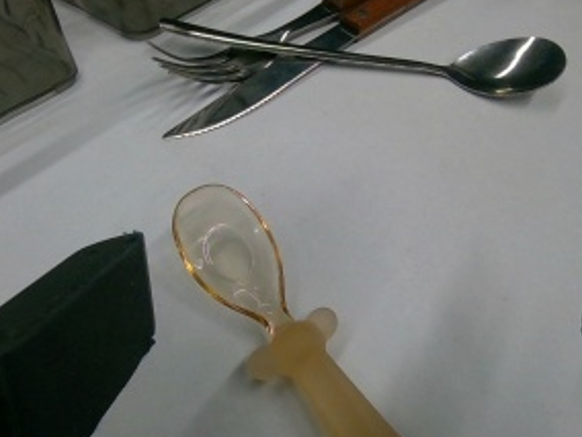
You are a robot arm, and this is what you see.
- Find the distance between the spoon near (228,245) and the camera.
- roughly 147mm
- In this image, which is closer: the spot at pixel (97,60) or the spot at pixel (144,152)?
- the spot at pixel (144,152)
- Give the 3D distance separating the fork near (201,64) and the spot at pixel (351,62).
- roughly 68mm
